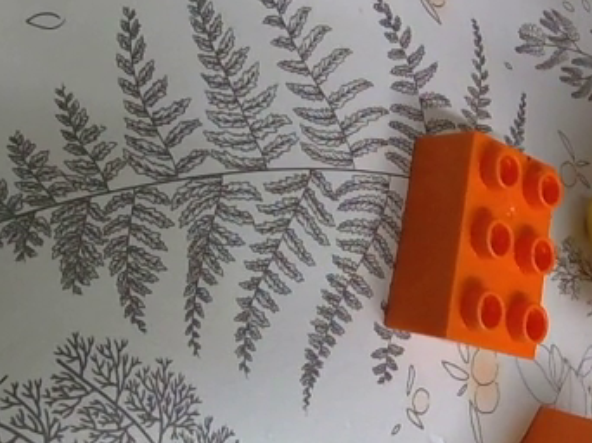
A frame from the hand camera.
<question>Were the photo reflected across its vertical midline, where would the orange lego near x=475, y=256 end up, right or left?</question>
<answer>left</answer>
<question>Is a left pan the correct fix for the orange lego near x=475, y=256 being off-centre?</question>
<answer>no</answer>
